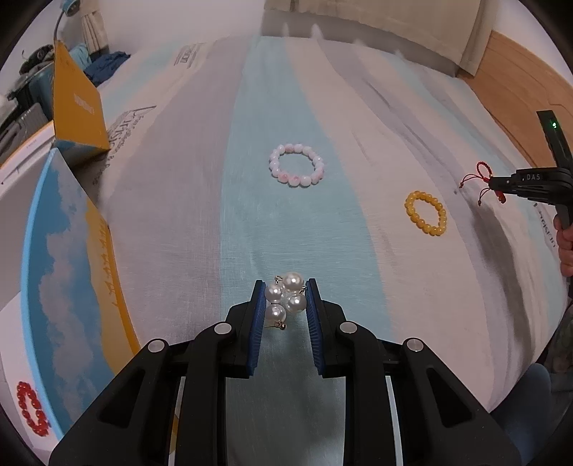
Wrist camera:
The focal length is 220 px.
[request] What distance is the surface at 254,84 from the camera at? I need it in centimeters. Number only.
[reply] 41.5
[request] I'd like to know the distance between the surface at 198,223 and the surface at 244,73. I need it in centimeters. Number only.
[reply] 49.3
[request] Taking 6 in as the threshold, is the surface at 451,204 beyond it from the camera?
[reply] yes
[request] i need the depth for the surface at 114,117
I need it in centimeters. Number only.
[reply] 34.2
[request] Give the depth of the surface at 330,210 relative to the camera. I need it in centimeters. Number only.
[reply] 22.2
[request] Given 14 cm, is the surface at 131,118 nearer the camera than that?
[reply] no
